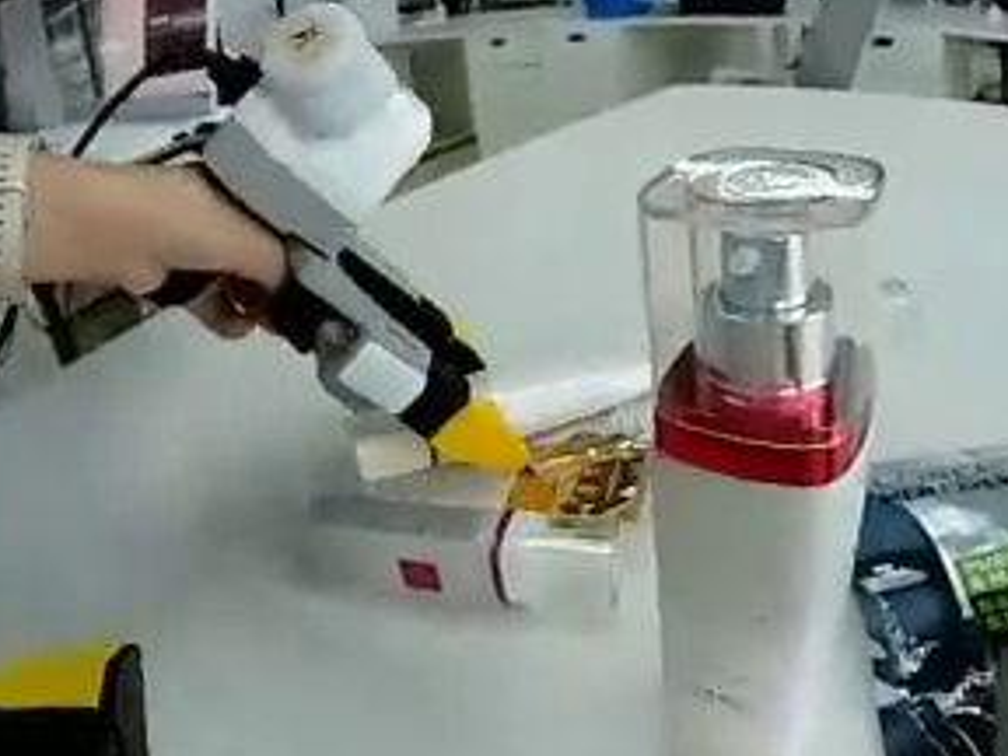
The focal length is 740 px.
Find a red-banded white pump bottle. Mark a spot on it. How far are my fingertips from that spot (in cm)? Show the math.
Where the fingertips would meet: at (631, 625), depth ≈ 12.8 cm
Red-banded white pump bottle: at (757, 253), depth ≈ 11.3 cm
Ahead = object depth - fingertip depth = 11.3 - 12.8 = -1.5 cm
Right of the fingertips ≈ 1.8 cm
Down from the fingertips ≈ -6.6 cm
Straight-line distance = sqrt(ahead^2 + right^2 + down^2) = sqrt((-1.5)^2 + 1.8^2 + (-6.6)^2) = 7.0 cm
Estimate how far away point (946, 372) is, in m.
0.347
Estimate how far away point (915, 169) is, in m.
0.661
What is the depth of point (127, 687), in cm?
8.7
